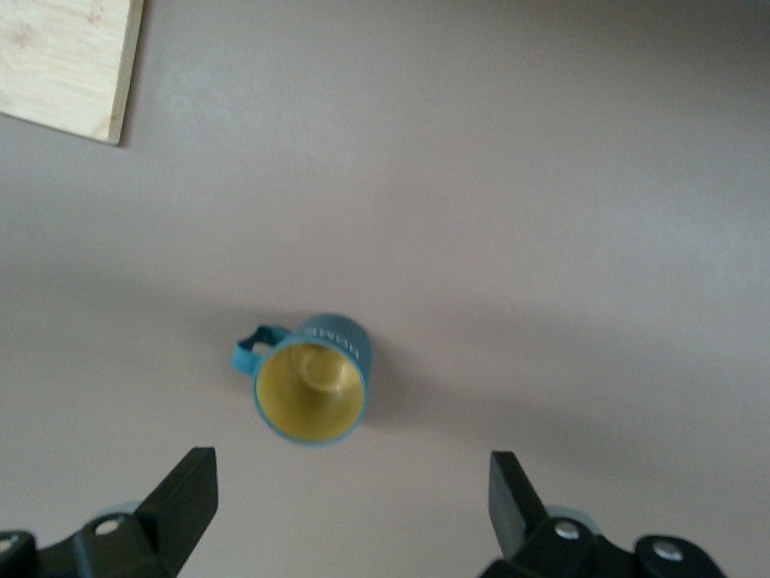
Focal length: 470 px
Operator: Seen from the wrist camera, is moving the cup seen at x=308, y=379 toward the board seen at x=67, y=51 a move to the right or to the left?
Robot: Left
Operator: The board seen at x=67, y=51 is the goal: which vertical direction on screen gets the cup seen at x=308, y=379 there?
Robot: Up
